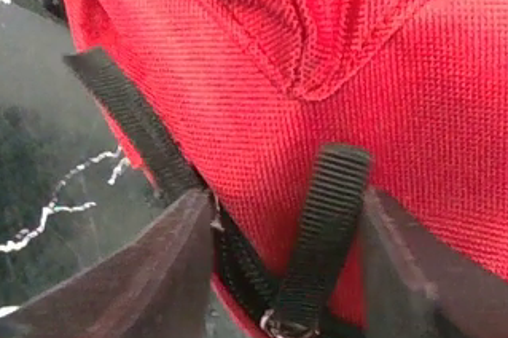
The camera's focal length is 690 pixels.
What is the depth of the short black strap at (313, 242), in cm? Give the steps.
Physical size ≈ 1.1 cm
Endpoints: (296, 237), (346, 254)
Apparent size = sqrt((346 - 296)^2 + (254 - 237)^2) = 53 px
Distance = focal length * physical size / apparent size = 690 * 1.1 / 53 = 14.3 cm
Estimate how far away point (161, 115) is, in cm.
15.0
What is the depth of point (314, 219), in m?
0.14
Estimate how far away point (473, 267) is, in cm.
9.8
